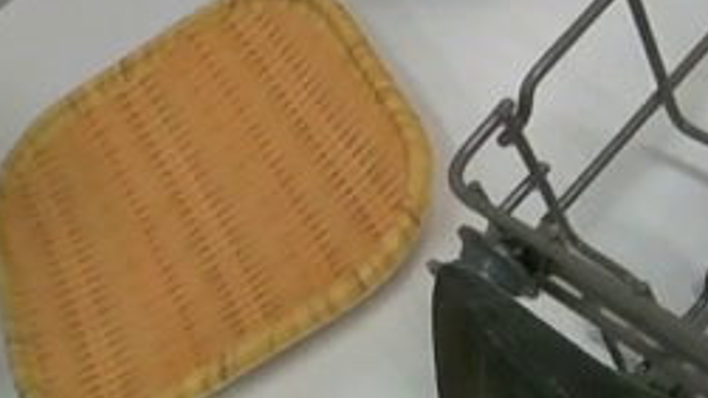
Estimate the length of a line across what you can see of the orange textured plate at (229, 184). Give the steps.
Physical size: about 19.8 cm
Edge pixels: (6, 332), (392, 82)
Size in pixels = sqrt((392 - 6)^2 + (332 - 82)^2) = 460 px
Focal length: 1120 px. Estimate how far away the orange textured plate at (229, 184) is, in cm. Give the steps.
Distance = focal length * physical size / size in pixels = 1120 * 19.8 / 460 = 48.2 cm
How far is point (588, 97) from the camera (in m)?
0.43
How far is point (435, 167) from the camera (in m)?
0.43
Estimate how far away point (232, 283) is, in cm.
45.0
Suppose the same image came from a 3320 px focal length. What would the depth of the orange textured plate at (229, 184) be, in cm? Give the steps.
Distance = focal length * physical size / size in pixels = 3320 * 19.8 / 460 = 142.9 cm
